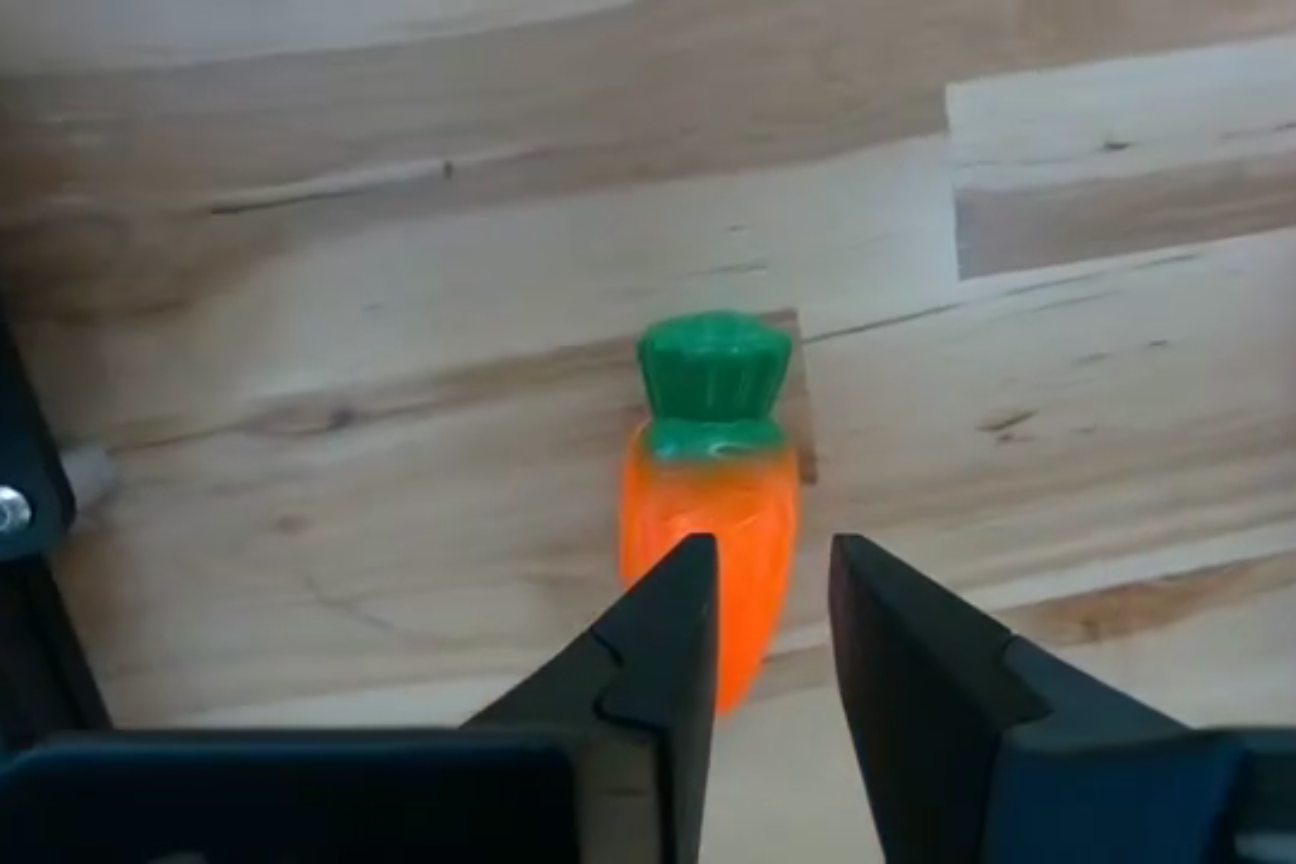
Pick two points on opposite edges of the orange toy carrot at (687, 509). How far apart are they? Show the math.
Real size ≈ 3.9 cm
Endpoints: (621, 506), (794, 516)
Size in the image = √((794 − 621)² + (516 − 506)²) = 173 px
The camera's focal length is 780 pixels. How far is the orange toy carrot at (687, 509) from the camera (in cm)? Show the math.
Distance = focal length × real size / size in the image = 780 × 3.9 / 173 = 17.6 cm
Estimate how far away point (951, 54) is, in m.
0.181
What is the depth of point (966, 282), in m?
0.197
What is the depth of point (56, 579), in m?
0.189
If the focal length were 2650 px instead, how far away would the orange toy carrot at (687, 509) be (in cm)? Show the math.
Distance = focal length × real size / size in the image = 2650 × 3.9 / 173 = 59.7 cm
